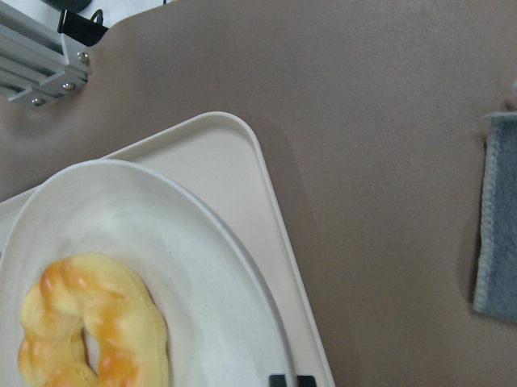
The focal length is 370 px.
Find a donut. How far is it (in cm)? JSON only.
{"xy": [90, 292], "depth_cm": 20.7}
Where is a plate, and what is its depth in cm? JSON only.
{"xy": [111, 207], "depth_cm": 21.9}
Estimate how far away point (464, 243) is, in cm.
21.1
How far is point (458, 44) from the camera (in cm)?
21.9
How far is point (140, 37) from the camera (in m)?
0.29
